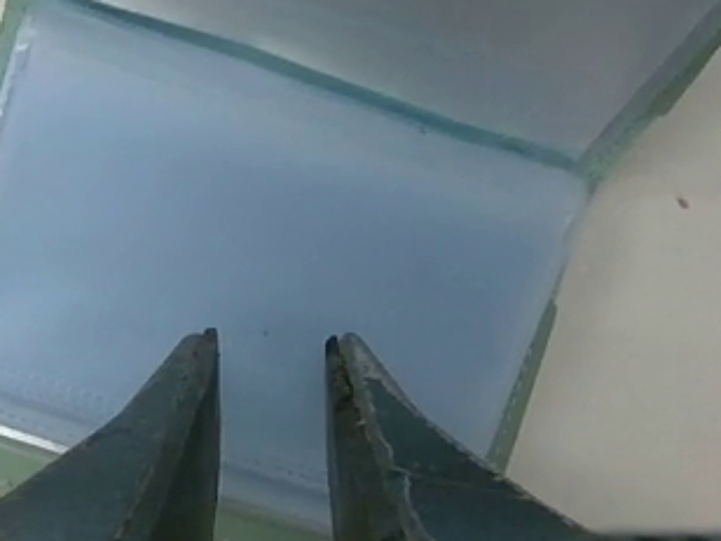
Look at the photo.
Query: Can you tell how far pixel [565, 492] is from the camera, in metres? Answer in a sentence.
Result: Seen from the camera, pixel [565, 492] lies at a depth of 0.185 metres.
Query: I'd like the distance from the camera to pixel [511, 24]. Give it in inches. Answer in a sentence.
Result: Relative to the camera, pixel [511, 24] sits at a depth of 6.5 inches.
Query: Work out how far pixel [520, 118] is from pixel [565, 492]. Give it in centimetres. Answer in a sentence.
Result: The Euclidean distance from pixel [520, 118] to pixel [565, 492] measures 6.7 centimetres.
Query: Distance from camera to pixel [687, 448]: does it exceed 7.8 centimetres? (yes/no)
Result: Yes.
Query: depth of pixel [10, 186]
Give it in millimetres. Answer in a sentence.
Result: From the viewpoint of this photo, pixel [10, 186] is 154 millimetres away.
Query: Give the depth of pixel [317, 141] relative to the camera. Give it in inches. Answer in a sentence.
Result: From where the picture was taken, pixel [317, 141] is about 6.4 inches away.
